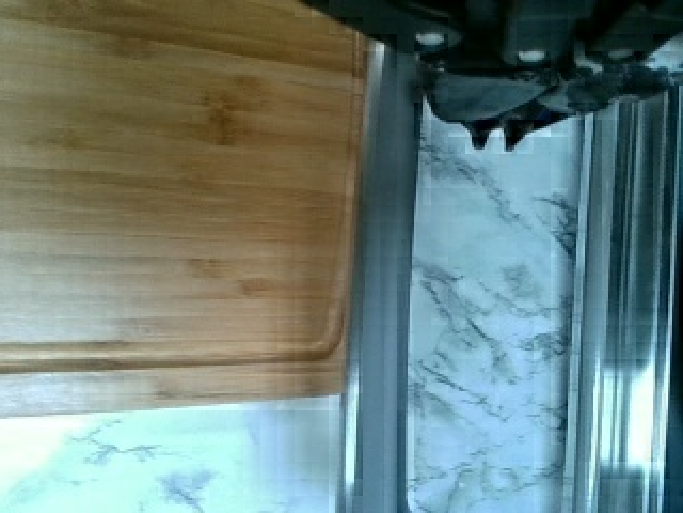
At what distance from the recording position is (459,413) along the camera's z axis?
1.016ft

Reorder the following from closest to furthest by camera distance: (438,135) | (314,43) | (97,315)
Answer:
(97,315)
(314,43)
(438,135)

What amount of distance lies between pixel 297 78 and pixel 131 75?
63 mm

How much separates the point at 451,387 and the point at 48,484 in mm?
171

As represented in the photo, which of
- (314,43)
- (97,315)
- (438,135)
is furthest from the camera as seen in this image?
(438,135)

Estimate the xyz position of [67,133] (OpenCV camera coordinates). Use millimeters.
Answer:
(-96, -43, 237)

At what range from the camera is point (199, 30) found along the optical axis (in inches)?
10.04

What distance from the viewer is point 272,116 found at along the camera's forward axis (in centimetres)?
26.4

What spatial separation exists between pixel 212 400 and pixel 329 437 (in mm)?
61

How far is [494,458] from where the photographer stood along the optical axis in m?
0.315

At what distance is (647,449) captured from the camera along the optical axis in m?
0.293

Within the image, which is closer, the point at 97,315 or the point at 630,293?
the point at 97,315

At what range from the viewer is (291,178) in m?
0.265

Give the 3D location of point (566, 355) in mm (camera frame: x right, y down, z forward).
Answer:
(116, 51, 334)

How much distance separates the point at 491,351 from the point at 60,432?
190 mm

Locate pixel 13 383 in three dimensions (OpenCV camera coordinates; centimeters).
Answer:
(-10.9, 4.2, 22.7)

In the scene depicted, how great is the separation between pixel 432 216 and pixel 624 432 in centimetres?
13.4

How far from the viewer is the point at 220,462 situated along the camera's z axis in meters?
0.269

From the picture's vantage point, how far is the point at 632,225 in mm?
306

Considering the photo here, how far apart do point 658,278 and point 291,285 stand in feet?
0.553

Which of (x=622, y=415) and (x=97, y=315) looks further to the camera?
(x=622, y=415)

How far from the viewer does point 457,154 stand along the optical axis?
12.50 inches

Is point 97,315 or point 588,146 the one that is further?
point 588,146
